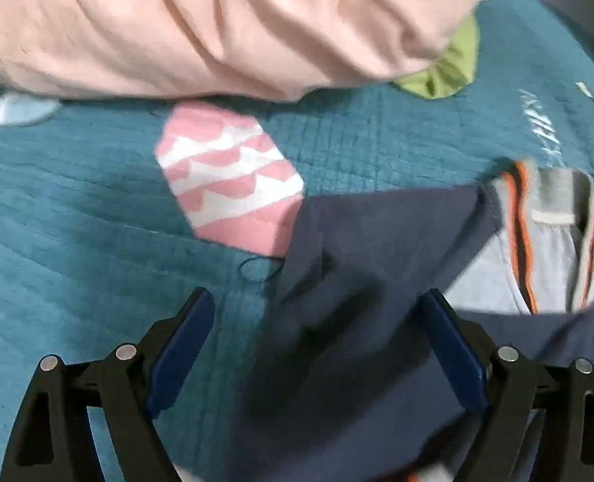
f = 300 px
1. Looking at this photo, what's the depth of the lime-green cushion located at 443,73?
15.9 centimetres
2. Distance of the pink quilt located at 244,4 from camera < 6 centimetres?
No
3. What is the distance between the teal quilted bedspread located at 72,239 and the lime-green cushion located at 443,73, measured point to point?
24.5 centimetres
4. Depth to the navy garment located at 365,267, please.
13.4 centimetres
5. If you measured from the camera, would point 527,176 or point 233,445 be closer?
Point 233,445
